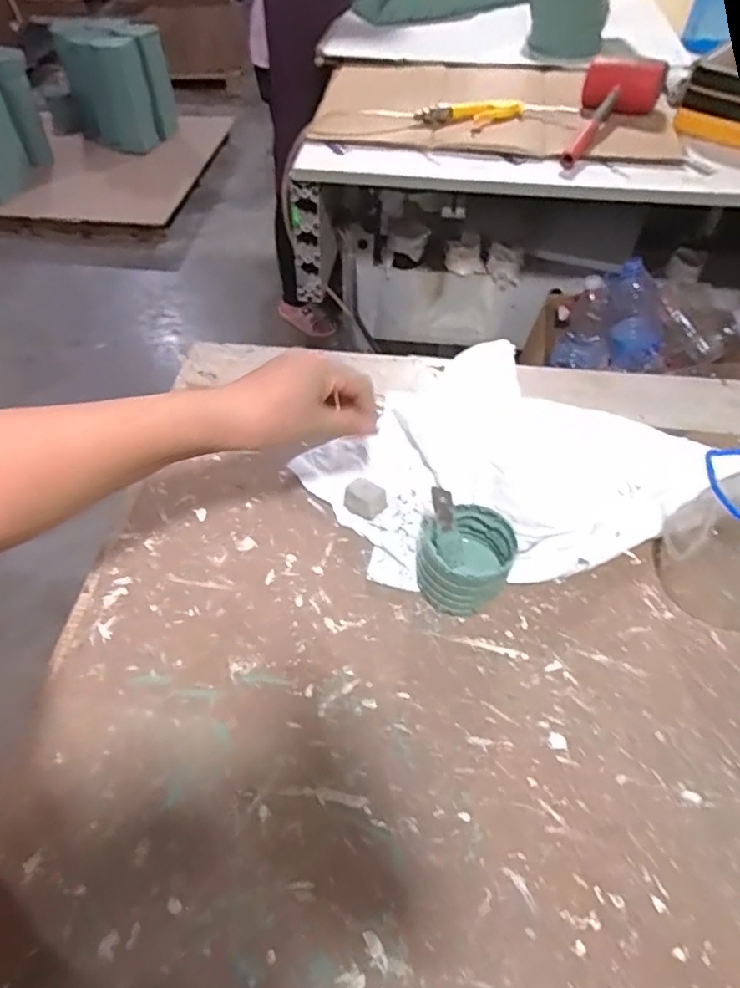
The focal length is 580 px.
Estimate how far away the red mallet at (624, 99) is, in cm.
97.7
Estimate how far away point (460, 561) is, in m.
0.400
